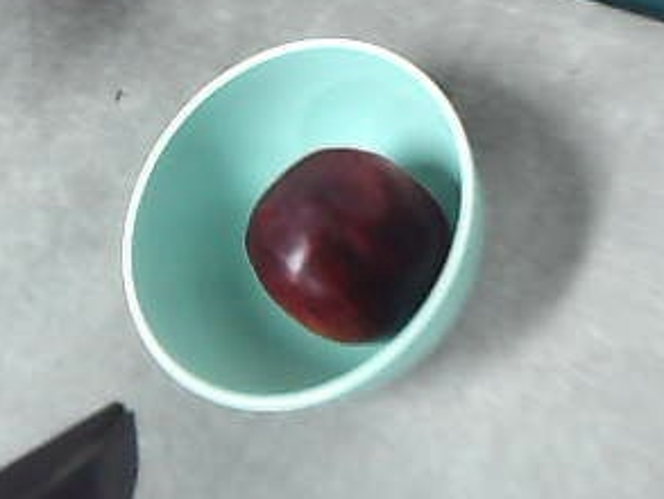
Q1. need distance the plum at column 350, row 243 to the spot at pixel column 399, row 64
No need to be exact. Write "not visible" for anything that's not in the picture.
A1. 0.06 m.

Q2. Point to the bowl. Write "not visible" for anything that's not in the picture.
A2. column 191, row 237

